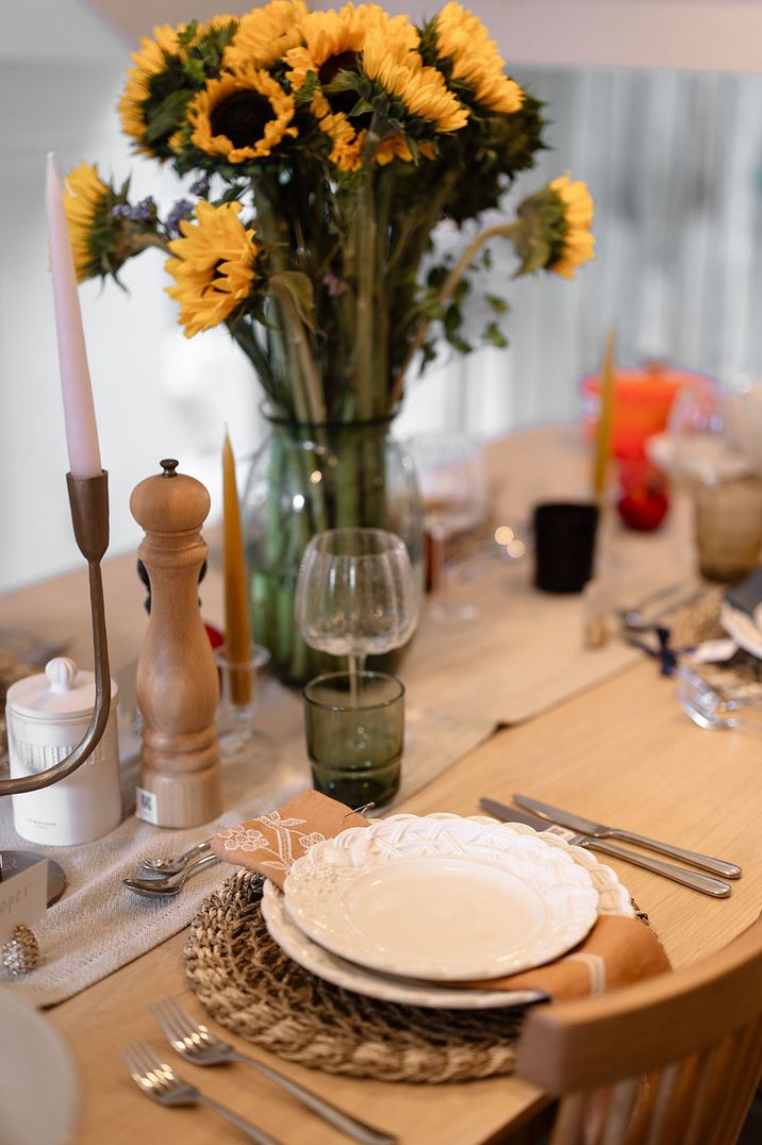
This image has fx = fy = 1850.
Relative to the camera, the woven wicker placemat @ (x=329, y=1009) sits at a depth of 1339 millimetres.
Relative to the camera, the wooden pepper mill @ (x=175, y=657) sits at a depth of 1566 millimetres.
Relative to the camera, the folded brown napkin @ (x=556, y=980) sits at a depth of 1312 millimetres.
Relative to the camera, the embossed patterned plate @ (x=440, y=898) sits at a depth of 1416 millimetres.
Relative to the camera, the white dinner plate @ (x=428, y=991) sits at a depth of 1321 millimetres.
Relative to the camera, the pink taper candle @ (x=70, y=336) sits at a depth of 1419 millimetres.
